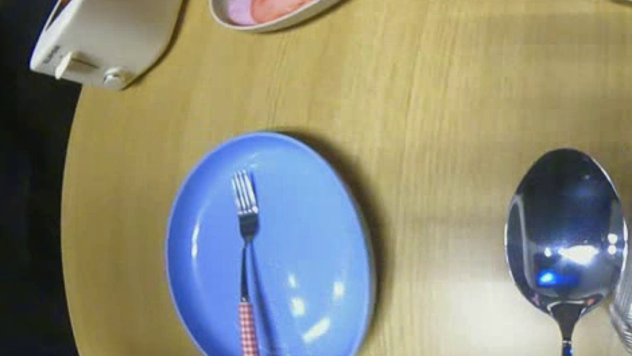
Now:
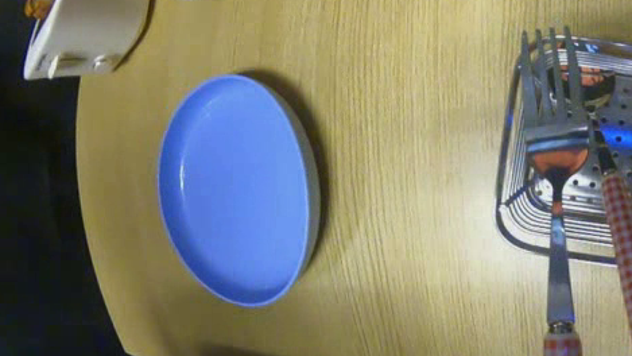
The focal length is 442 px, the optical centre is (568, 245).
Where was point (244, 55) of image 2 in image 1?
[288, 111]
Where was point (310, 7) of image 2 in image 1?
[375, 74]
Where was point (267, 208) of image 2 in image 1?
[303, 291]
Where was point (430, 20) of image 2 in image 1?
[516, 117]
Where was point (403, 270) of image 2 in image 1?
out of view
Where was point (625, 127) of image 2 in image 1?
out of view
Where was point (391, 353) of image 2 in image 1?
out of view
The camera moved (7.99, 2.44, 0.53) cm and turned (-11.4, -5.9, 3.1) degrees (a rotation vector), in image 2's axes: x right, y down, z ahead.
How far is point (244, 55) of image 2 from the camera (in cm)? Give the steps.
Same point in image 1: (288, 111)
Lens distortion: too large to triangulate
Estimated depth ≈ 26.8 cm
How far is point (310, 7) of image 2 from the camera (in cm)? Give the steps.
Same point in image 1: (375, 74)
Lens distortion: too large to triangulate
Estimated depth ≈ 25.4 cm
